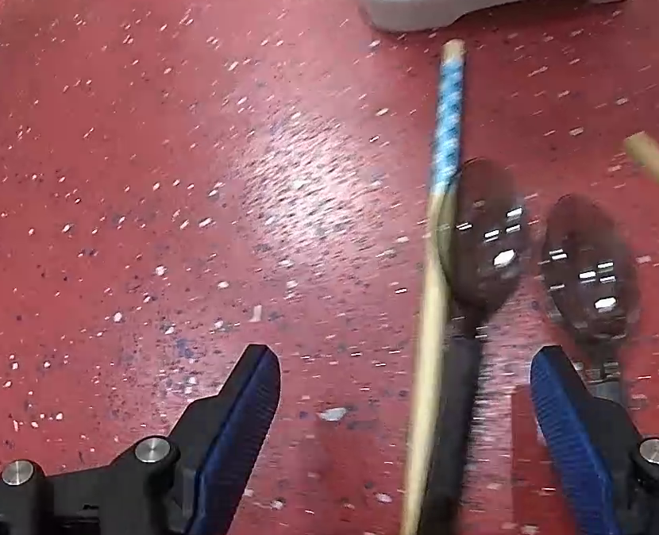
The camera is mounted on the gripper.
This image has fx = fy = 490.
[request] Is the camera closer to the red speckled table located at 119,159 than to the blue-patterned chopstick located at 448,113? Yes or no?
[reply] No
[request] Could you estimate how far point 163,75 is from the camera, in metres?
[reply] Approximately 0.24 metres
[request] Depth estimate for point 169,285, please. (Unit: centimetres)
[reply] Approximately 18 centimetres
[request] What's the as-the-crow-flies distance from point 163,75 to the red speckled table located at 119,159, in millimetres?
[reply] Approximately 57 millimetres
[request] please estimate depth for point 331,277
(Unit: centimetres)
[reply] Approximately 16 centimetres
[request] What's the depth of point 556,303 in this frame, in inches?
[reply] Approximately 5 inches
